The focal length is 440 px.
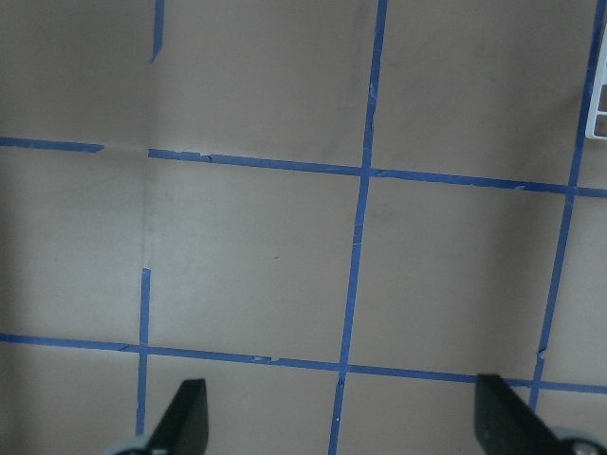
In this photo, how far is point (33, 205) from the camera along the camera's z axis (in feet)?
1.697

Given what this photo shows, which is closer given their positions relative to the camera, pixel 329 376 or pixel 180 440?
pixel 180 440

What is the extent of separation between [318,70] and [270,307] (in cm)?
28.0

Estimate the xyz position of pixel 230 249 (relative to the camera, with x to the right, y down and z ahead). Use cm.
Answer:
(-8.8, 2.6, 52.2)

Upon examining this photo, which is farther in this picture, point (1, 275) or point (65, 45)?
point (1, 275)

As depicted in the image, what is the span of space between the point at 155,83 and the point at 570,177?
1.581 feet

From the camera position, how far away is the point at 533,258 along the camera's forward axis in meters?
0.517

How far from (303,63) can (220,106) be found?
10.3 centimetres

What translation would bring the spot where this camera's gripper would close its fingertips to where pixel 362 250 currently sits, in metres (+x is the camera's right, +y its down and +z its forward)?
(0.056, -0.030, 0.359)

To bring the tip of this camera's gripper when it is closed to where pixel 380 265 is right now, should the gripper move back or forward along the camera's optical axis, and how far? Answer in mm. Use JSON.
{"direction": "forward", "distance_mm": 361}

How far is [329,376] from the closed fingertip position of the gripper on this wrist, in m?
0.404

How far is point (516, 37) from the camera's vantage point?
1.572ft

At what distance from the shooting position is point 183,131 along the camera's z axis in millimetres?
502

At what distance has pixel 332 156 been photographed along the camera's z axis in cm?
50.3

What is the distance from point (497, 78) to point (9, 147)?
560 mm

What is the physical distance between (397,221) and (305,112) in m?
0.163

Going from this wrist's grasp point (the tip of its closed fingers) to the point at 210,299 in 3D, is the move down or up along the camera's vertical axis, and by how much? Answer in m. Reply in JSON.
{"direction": "down", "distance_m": 0.029}

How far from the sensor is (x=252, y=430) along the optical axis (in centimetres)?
55.7

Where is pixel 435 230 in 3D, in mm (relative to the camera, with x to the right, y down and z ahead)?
(152, 4, 514)

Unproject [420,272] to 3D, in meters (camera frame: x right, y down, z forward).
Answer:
(0.136, 0.053, 0.522)

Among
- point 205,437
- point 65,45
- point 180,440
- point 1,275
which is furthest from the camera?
point 1,275

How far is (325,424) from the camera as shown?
554mm

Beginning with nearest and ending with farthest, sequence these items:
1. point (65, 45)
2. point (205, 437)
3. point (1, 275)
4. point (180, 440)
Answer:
point (180, 440)
point (205, 437)
point (65, 45)
point (1, 275)

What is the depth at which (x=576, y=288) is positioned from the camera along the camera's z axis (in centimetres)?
52.1

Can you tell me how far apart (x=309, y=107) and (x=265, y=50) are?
78 millimetres

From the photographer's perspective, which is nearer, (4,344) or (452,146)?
(452,146)

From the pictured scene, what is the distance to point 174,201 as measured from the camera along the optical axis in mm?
514
